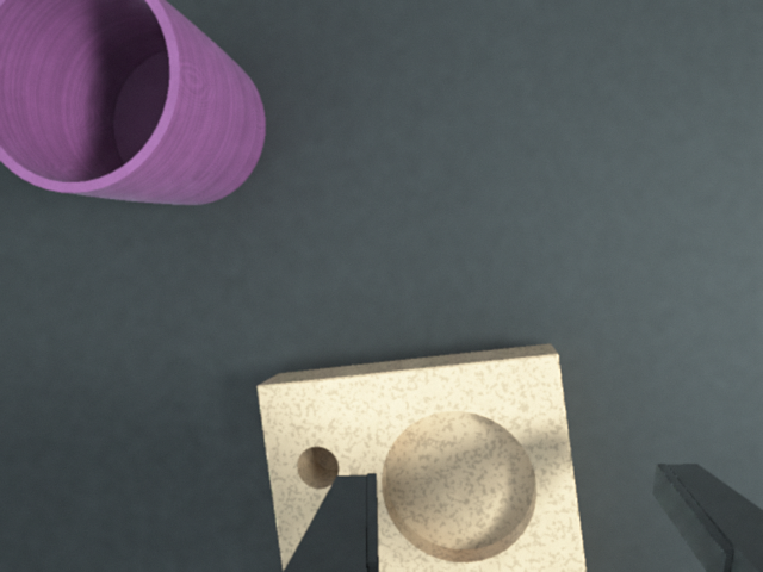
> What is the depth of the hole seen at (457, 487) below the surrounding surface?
8mm
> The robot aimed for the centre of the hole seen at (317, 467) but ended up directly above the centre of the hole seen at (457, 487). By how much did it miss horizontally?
39mm
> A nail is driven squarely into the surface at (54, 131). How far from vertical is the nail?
88°
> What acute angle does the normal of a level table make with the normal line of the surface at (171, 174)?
89°
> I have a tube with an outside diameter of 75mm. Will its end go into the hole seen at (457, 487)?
no
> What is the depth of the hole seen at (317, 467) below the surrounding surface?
16mm
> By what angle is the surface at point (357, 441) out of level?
0°
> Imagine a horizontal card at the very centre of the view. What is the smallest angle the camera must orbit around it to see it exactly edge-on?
80°
